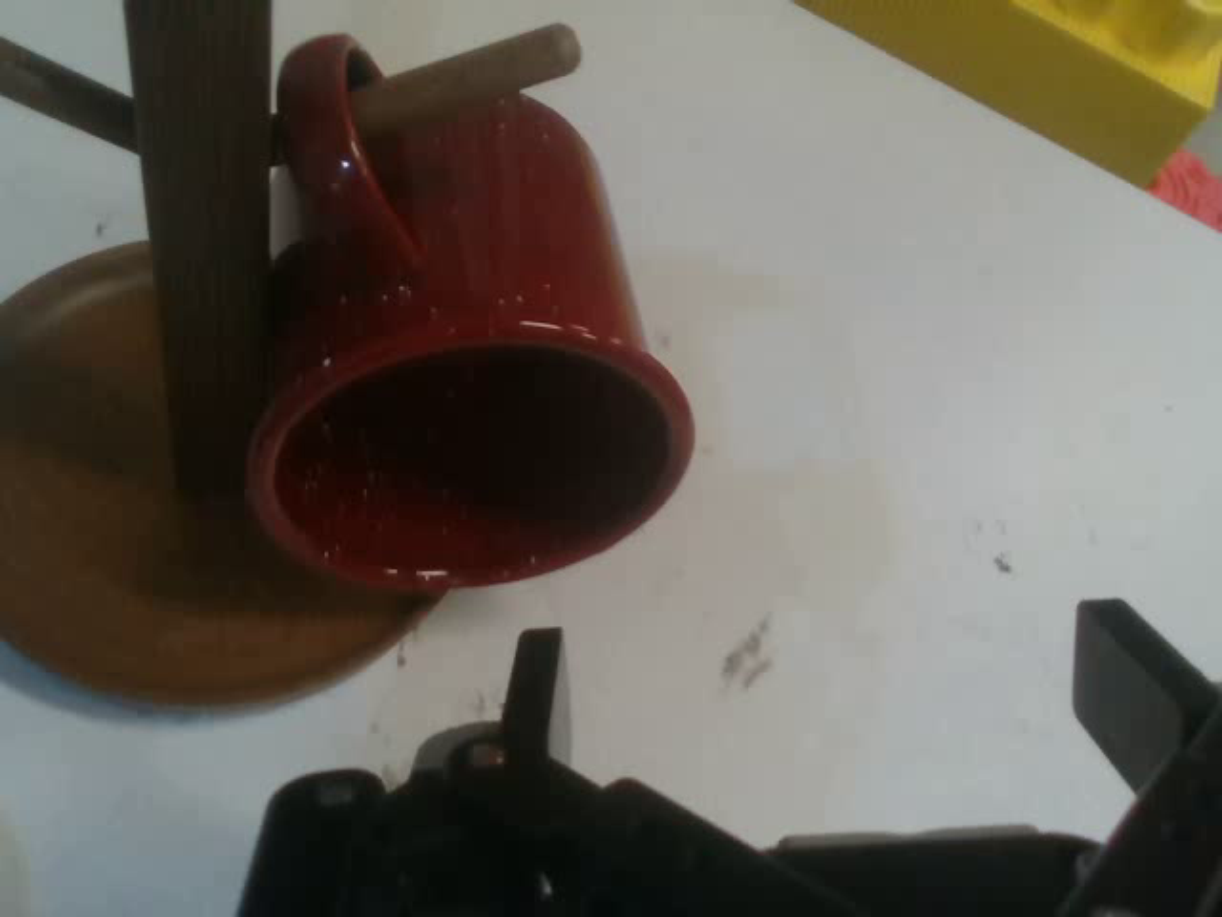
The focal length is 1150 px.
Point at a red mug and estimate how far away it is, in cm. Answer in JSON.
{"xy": [472, 425], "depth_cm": 31.3}
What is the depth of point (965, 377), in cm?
42.7
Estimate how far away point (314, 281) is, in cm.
23.9
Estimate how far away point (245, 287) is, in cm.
24.1
